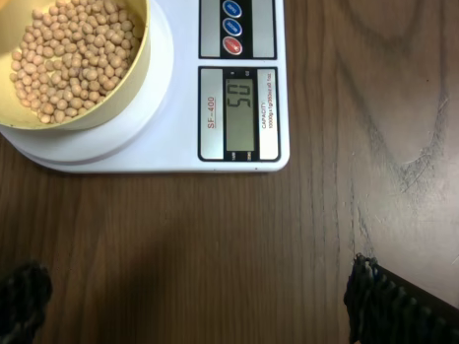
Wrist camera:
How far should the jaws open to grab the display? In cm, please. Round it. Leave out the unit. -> 2
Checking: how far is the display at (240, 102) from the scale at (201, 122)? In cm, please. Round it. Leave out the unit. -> 3
